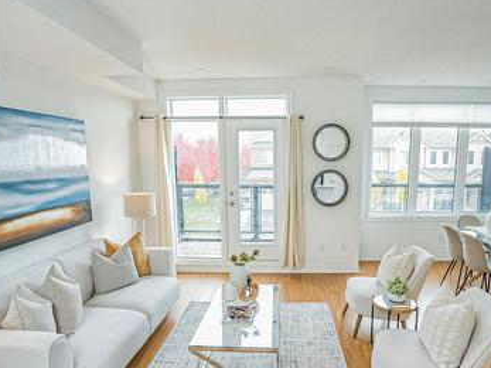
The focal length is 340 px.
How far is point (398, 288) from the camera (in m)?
2.79
